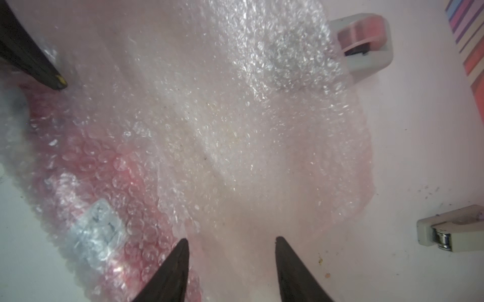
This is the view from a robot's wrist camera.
1. left or right to line up w/ the grey tape dispenser at (364, 41)? Use a full sentence.
With respect to the fingers, the grey tape dispenser at (364, 41) is located on the right.
2. Along the approach axis only, how far from the fingertips to the flat sheet at (235, 130)? Use a full sentence.
The approach-axis offset between the TCP and the flat sheet at (235, 130) is 10.8 centimetres.
3. How far forward along the tool axis does the grey tape dispenser at (364, 41) sit relative to the gripper's fingertips? Use a full sentence.
Along the gripper's pointing direction, the grey tape dispenser at (364, 41) lies ahead of the fingertips by 12.8 centimetres.
4. how much sideways and how much vertical for the gripper to target the flat sheet at (235, 130)
Use a full sentence.
In its own frame, the gripper should go toward the flat sheet at (235, 130) by 0.1 centimetres left and 2.6 centimetres up.
5. For the tool to point directly at the grey tape dispenser at (364, 41), does it move up or down in the camera picture? Use a full sentence.
Pointing the TCP at the grey tape dispenser at (364, 41) means moving it in the image up.
